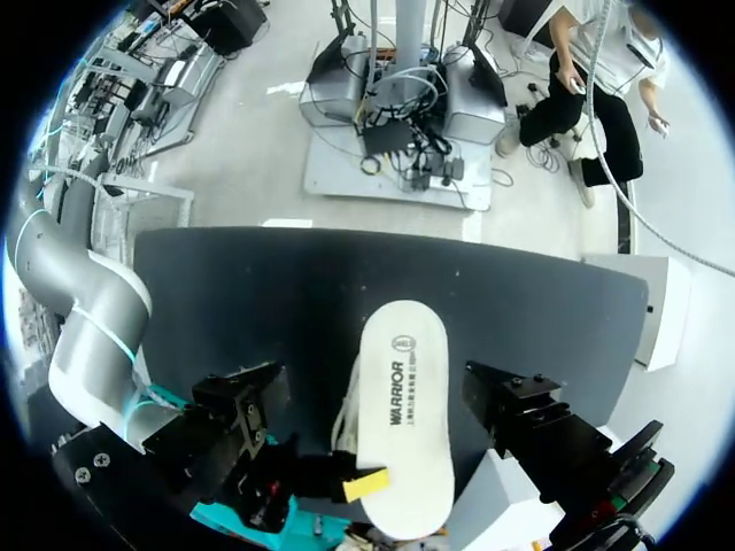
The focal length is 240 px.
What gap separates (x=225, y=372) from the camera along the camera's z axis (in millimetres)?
355

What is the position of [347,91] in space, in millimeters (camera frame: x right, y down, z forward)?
(-99, -693, 675)

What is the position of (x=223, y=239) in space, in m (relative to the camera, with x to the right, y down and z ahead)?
(-0.240, -0.068, 0.328)

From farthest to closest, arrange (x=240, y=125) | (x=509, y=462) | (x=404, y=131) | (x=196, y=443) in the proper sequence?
(x=240, y=125)
(x=404, y=131)
(x=509, y=462)
(x=196, y=443)

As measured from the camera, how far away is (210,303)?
0.34 m

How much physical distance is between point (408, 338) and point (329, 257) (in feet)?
0.60

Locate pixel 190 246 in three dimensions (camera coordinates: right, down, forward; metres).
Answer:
(-0.327, -0.064, 0.335)

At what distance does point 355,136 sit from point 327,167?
18.3 cm

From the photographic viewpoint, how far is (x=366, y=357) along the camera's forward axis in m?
0.17

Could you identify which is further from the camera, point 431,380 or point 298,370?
point 298,370

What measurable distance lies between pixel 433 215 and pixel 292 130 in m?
0.83

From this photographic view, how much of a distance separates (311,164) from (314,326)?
33.91 inches

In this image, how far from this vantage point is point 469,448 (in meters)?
0.34

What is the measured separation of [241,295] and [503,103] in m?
0.98

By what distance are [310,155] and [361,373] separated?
1.03m

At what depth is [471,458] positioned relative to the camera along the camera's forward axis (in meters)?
0.34

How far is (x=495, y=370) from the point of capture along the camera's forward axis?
89 millimetres

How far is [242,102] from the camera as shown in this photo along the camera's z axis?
1.00 m

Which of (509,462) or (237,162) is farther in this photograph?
(237,162)

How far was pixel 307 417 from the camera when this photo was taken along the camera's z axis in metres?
0.35

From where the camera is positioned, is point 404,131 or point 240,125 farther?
point 240,125

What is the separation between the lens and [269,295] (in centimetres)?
32.9

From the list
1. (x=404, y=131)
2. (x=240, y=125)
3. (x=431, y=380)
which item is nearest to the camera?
(x=431, y=380)
